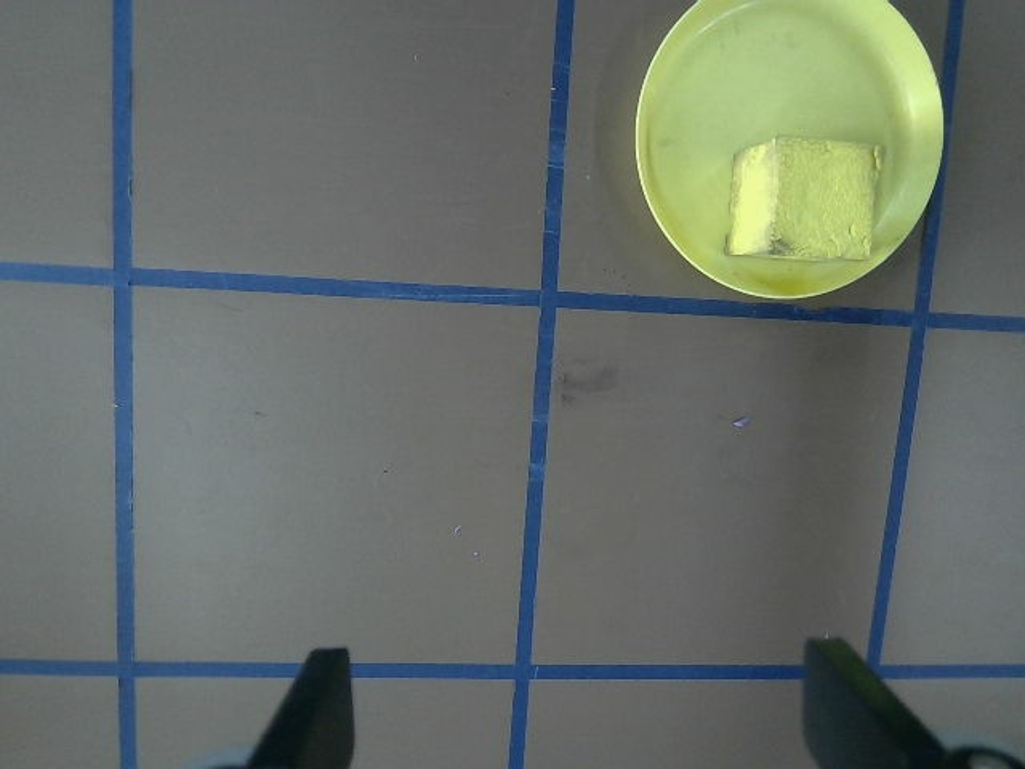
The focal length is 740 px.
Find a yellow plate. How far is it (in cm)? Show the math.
Position in the image: (745, 72)
Edges: (636, 148), (940, 148)
Apparent size = 940 − 636 = 304 px
Actual size ≈ 18.3 cm
Distance from the camera = focal length × actual size / apparent size = 740 × 18.3 / 304 = 44.5 cm
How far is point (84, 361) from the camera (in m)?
0.424
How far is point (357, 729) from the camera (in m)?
0.474
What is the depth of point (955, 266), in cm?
46.5
